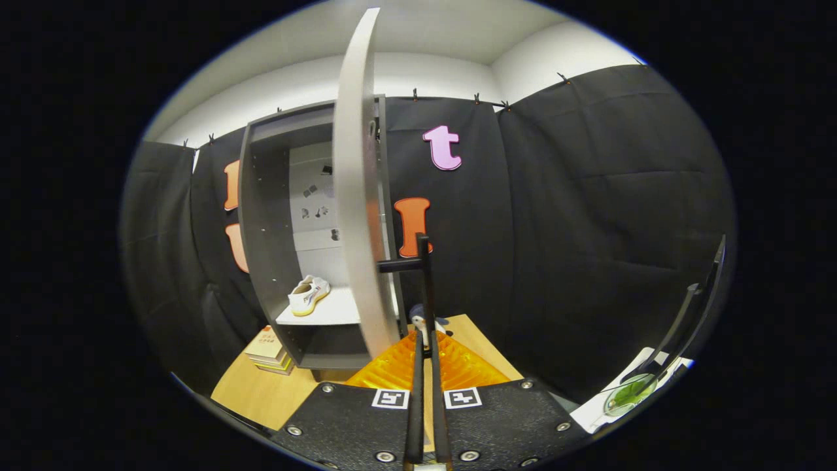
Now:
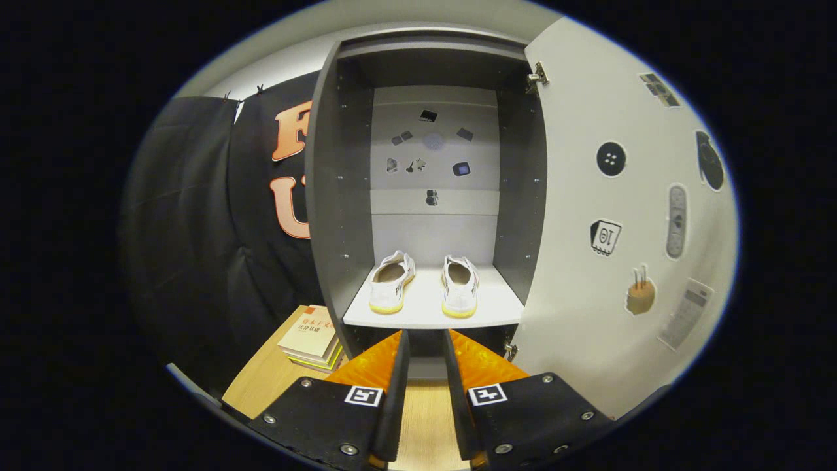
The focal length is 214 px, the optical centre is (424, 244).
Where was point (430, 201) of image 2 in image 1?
[335, 238]
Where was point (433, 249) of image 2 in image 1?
[341, 273]
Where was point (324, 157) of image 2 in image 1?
[250, 216]
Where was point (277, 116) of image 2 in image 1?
[226, 168]
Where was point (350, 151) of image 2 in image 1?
[270, 208]
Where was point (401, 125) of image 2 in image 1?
[308, 181]
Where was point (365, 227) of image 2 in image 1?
[290, 261]
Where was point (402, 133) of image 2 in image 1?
[309, 187]
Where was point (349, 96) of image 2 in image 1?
[263, 171]
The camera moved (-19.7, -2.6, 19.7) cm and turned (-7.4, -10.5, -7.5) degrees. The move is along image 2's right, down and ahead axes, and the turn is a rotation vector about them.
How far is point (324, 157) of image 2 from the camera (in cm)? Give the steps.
In image 1: (250, 216)
Lens distortion: too large to triangulate
Depth by eye ~ 27.9 cm
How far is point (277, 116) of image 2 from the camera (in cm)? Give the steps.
In image 1: (226, 168)
Lens distortion: too large to triangulate
Depth by eye ~ 58.8 cm
